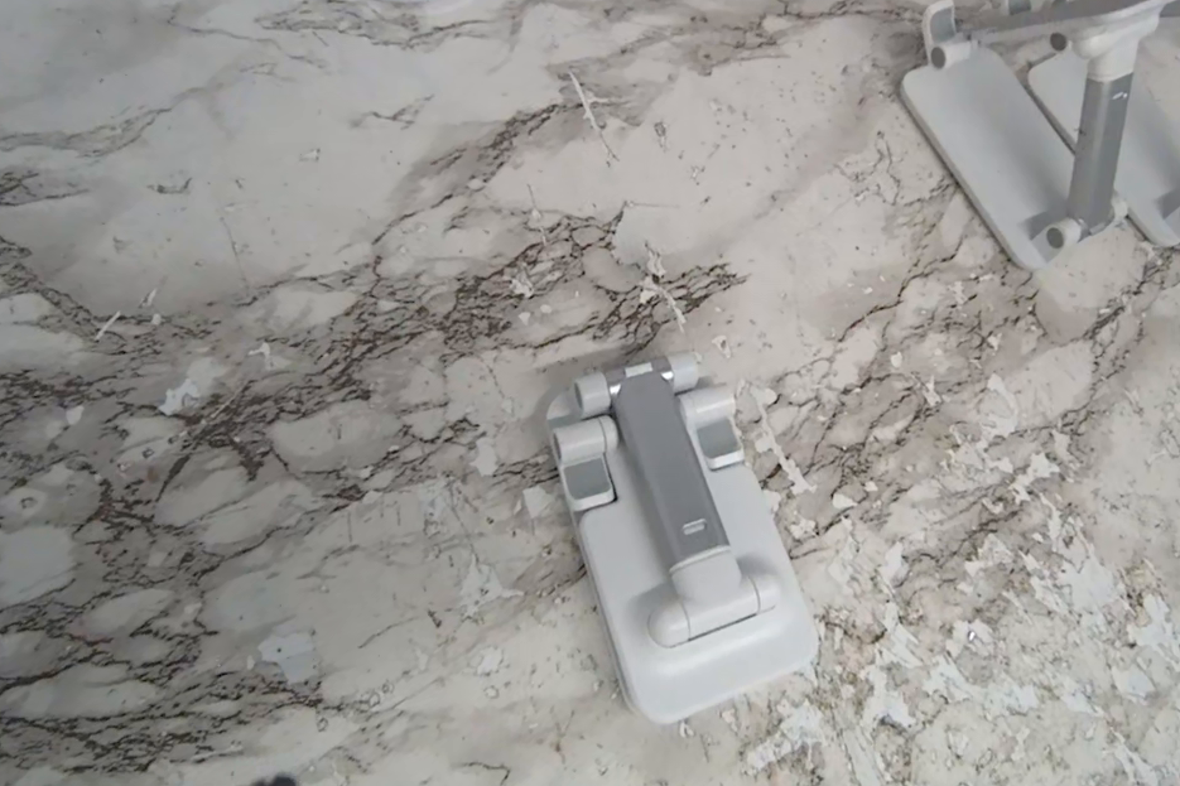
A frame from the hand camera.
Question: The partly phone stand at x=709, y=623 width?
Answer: 0.066 metres.

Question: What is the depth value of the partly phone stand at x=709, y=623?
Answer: 0.265 metres.

